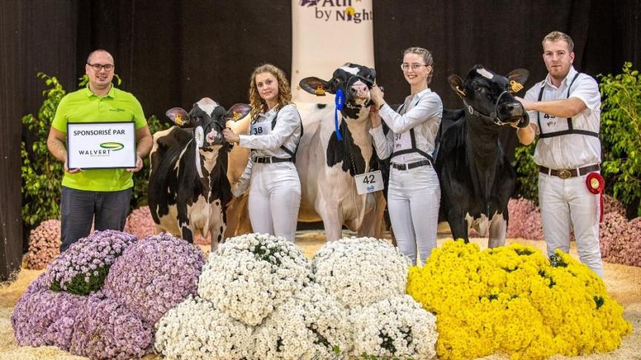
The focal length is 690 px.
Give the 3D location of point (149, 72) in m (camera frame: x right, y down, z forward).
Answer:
(-1.92, -1.20, 7.76)

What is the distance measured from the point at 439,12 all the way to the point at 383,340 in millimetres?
5373

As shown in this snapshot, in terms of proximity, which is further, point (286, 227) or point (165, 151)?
point (165, 151)

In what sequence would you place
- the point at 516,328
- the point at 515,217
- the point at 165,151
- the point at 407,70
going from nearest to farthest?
the point at 516,328, the point at 407,70, the point at 165,151, the point at 515,217

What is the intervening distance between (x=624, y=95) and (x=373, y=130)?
3101 mm

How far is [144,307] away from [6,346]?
83 cm

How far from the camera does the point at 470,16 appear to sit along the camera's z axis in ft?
25.3

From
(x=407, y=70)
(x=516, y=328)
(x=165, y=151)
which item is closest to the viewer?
(x=516, y=328)

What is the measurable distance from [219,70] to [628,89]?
13.8 feet

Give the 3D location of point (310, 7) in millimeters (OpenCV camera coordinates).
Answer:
(-112, -1932, 7703)

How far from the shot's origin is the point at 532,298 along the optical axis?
10.7 ft

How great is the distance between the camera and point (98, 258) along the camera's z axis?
3.54m

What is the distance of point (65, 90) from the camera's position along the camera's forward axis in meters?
6.66

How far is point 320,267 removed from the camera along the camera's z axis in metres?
3.41

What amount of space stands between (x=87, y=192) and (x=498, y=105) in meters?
2.57

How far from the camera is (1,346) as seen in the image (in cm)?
354

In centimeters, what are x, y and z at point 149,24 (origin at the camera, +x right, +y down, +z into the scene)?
(-190, -173, 766)

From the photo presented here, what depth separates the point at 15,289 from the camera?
5.28 m

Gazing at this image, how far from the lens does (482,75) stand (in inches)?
154

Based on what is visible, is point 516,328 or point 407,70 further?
point 407,70

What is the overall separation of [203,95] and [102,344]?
16.0ft

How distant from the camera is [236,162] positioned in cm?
563

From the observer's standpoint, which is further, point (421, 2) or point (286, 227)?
point (421, 2)
